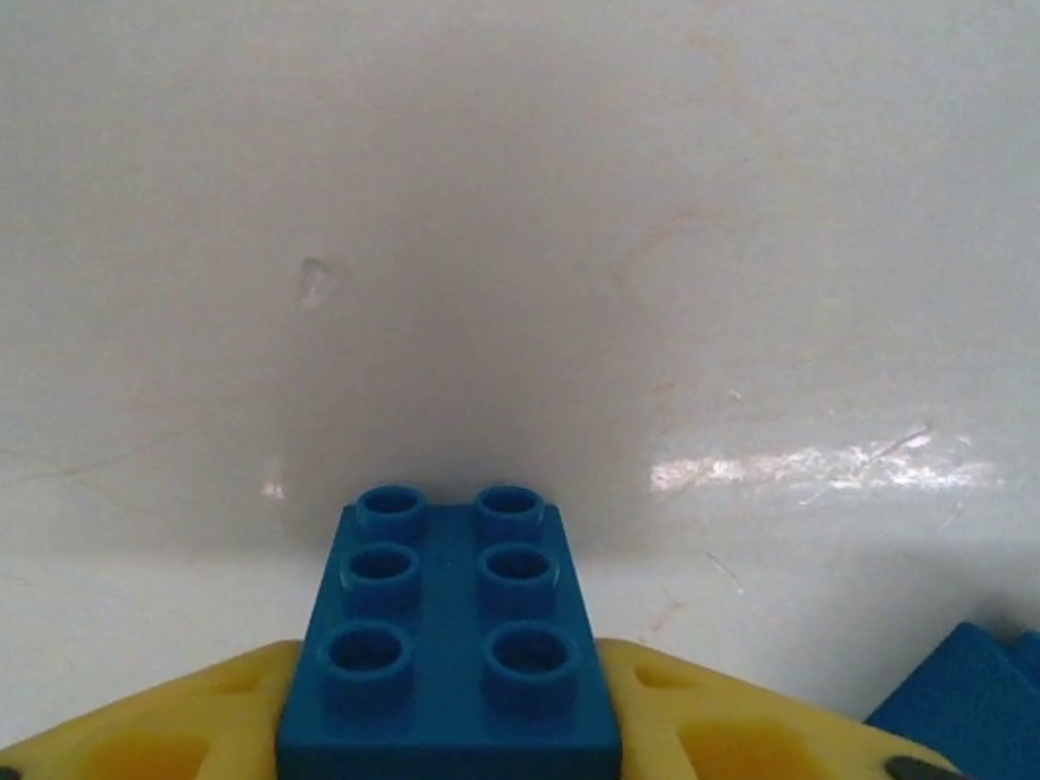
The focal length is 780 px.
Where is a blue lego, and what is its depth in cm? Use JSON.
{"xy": [452, 668], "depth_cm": 7.8}
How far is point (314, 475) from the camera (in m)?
0.114
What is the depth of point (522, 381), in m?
0.107
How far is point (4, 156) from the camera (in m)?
0.101
